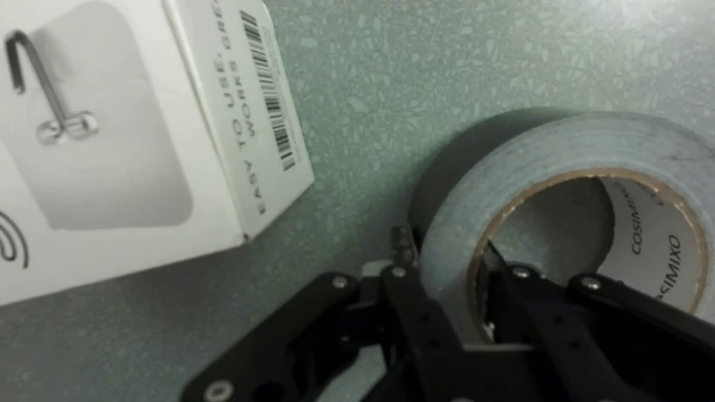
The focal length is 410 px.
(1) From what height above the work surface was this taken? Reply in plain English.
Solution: The camera is at 19.7 centimetres.
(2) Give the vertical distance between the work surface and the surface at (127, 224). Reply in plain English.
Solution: It's 9.2 centimetres up.
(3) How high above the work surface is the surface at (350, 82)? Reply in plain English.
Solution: Its height is 0.0 centimetres.
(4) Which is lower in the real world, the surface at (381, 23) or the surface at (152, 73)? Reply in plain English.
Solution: It's the surface at (381, 23).
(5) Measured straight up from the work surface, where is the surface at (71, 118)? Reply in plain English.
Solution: Its height is 9.2 centimetres.
